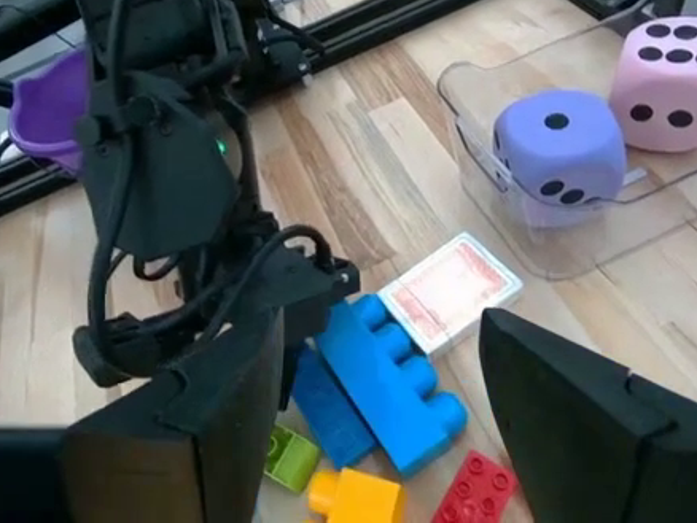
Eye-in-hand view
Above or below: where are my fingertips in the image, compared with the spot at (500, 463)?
The fingertips appear above the spot at (500, 463) in the image.
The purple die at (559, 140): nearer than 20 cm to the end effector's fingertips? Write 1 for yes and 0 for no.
0
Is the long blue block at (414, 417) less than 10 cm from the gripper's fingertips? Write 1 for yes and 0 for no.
0
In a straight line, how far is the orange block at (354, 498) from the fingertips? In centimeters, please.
Around 24.9 cm, I'd say.
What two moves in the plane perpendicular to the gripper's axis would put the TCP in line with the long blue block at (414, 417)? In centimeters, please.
Move the gripper 4.0 cm to the right and 17.0 cm down.
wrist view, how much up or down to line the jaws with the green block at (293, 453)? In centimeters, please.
Jog 20.4 cm down.
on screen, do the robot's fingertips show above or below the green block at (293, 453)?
In the photo, the robot's fingertips are above the green block at (293, 453).
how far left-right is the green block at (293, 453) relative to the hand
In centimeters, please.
Close to 3.9 cm to the left.
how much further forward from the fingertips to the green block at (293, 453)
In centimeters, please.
Approximately 18.1 cm.
